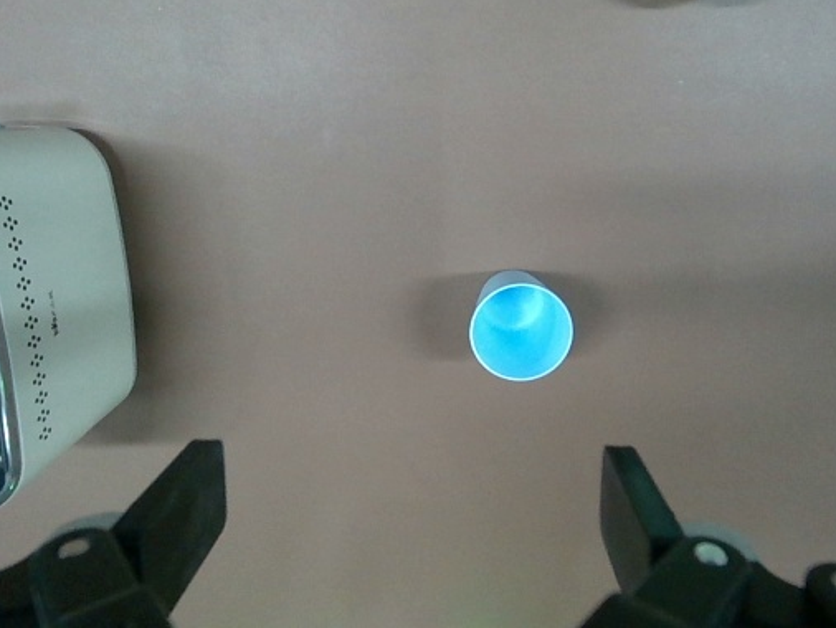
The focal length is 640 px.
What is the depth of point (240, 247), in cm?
55.6
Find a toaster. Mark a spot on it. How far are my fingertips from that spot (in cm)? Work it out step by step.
Where the fingertips would meet: at (414, 480), depth ≈ 16.4 cm
Toaster: at (28, 359), depth ≈ 41.5 cm
Ahead = object depth − fingertip depth = 41.5 − 16.4 = 25.1 cm
Right of the fingertips ≈ -26.8 cm
Down from the fingertips ≈ 1.7 cm
Total distance = √(ahead² + right² + down²) = √(25.1² + (-26.8)² + 1.7²) = 36.8 cm
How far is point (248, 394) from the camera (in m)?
0.583
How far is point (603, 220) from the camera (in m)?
0.549
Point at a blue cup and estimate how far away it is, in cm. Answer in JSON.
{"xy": [521, 321], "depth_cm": 57.0}
